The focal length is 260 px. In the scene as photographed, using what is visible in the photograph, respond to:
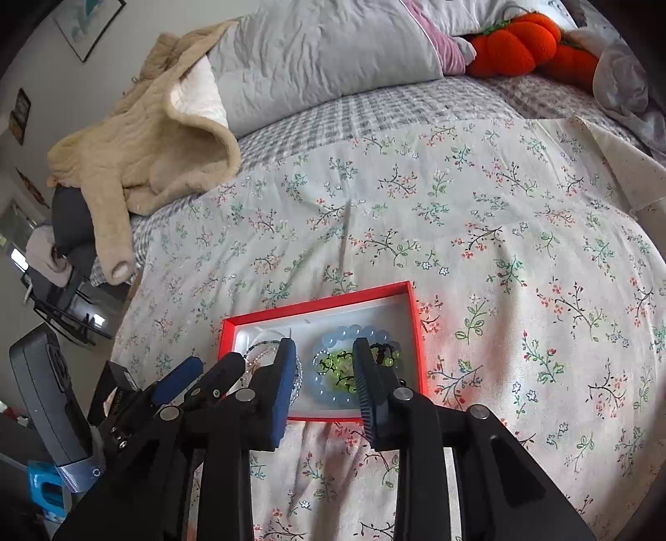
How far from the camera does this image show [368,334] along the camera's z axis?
18.4cm

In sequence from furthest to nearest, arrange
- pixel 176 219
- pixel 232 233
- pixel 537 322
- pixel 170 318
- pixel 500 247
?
1. pixel 176 219
2. pixel 232 233
3. pixel 170 318
4. pixel 500 247
5. pixel 537 322

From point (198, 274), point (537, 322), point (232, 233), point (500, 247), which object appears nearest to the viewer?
point (537, 322)

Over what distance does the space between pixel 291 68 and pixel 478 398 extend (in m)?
0.72

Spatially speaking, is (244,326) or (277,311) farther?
(244,326)

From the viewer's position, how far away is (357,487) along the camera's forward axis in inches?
6.10

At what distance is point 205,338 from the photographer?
1.034 feet

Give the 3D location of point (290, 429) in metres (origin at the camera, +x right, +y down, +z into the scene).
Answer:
(-0.033, 0.141, 0.214)

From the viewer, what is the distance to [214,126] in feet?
1.39

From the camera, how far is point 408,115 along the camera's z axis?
0.35m

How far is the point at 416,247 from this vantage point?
25.2cm

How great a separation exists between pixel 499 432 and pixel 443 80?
68.2 centimetres

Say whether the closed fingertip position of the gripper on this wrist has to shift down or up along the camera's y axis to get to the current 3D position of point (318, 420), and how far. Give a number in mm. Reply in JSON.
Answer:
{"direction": "down", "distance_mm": 57}

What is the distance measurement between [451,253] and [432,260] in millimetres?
21

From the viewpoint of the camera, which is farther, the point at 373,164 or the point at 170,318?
the point at 170,318

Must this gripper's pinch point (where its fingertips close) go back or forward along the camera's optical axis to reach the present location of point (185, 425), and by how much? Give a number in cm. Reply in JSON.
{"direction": "back", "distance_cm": 6.7}

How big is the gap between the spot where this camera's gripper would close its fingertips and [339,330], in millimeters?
69

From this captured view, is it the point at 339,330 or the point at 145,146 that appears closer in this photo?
the point at 339,330

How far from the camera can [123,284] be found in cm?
68.4

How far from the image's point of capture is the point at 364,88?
49.8 cm

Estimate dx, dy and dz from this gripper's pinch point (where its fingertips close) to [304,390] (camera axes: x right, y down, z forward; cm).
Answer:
(-1.8, 4.8, 5.7)

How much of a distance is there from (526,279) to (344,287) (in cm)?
18.2

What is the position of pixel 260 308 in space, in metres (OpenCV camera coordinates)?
(-0.078, 0.033, 0.301)

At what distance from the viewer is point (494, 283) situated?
197mm

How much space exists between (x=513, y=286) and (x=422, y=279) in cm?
8.9

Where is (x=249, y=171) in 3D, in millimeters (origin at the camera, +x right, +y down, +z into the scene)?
(-144, -207, 436)

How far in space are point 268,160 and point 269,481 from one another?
0.49 m
